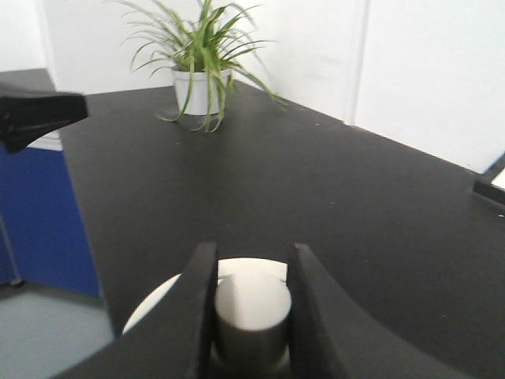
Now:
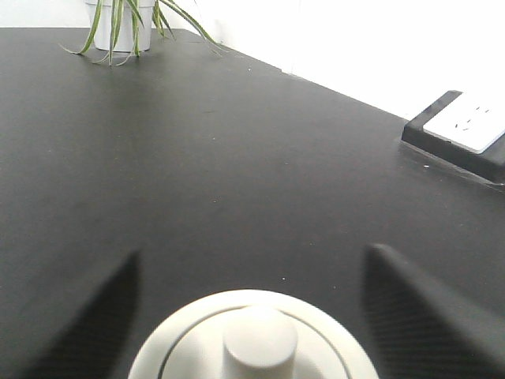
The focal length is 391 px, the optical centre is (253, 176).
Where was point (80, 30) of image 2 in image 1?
[153, 91]
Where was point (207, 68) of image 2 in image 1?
[283, 126]
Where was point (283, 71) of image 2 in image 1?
[346, 123]
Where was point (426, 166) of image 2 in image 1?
[501, 216]
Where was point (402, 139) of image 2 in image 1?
[474, 190]
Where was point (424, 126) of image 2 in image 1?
[493, 182]
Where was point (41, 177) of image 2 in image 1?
[238, 248]
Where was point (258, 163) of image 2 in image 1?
[377, 223]
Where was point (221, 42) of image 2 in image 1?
[277, 93]
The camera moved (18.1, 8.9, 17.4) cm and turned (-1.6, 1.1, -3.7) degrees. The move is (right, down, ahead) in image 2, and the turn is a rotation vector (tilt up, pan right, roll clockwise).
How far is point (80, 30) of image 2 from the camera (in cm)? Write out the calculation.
Match in image 1: (153, 91)
Lens distortion: small
Corrected for the turn = (153, 91) rotated by (1.6, -1.1, 3.7) degrees = (150, 72)
Parallax in x = 150 − 80 = 70 px
Pixels from centre = 150 − 253 = -103 px
Depth = (focal length × move right − pixels from centre × move ahead) / parallax = (391 × 18.1 − (-103) × 17.4) / 70 = (7077.1 − (-1792.2)) / 70 = 8869.3 / 70 = 126.7 cm
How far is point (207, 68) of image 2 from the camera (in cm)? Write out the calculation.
Match in image 1: (283, 126)
Lens distortion: small
Corrected for the turn = (283, 126) rotated by (1.6, -1.1, 3.7) degrees = (279, 117)
Parallax in x = 279 − 207 = 72 px
Pixels from centre = 279 − 253 = 26 px
Depth = (focal length × move right − pixels from centre × move ahead) / parallax = (391 × 18.1 − 26 × 17.4) / 72 = (7077.1 − 452.4) / 72 = 6624.7 / 72 = 92.0 cm
